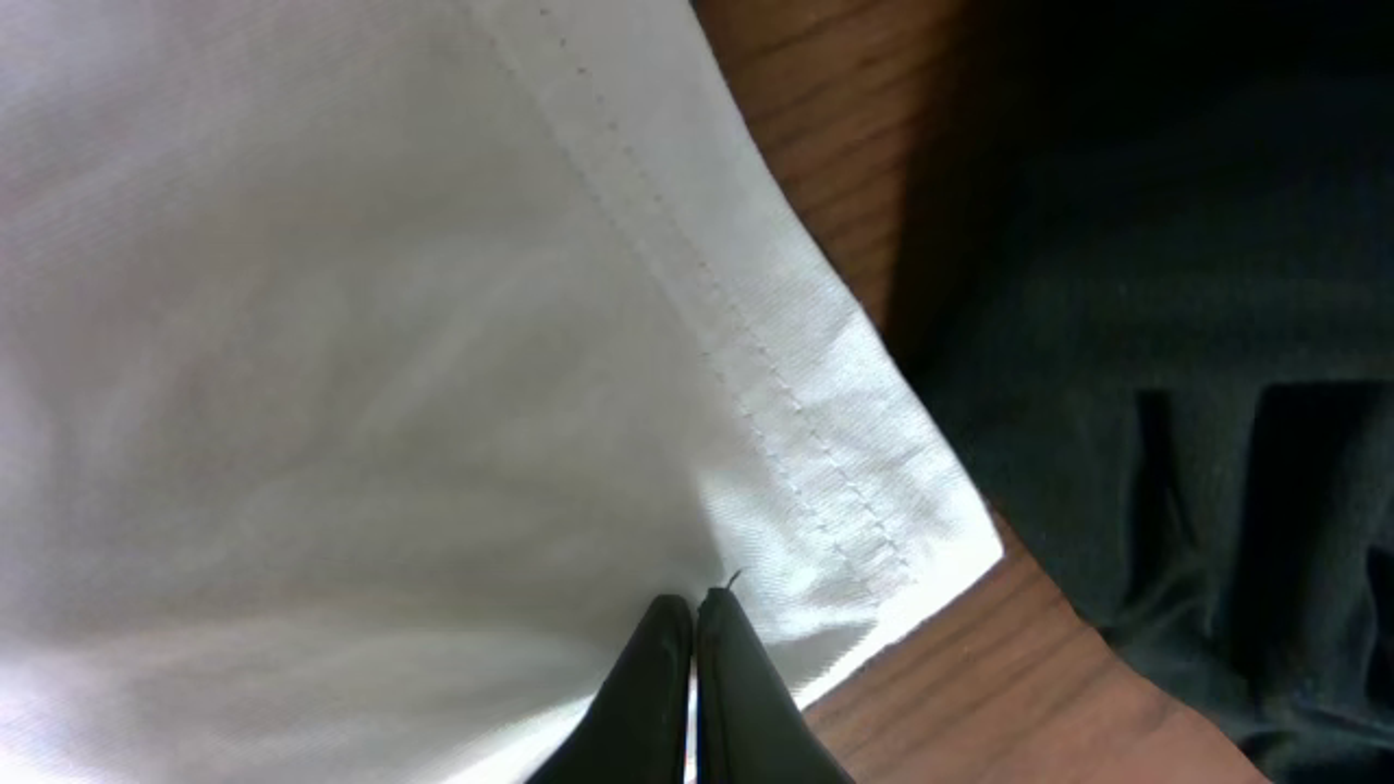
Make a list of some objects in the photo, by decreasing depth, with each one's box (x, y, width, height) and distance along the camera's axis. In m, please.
black cloth: [906, 2, 488, 782]; 0.080 m
white cloth: [0, 0, 1000, 784]; 0.079 m

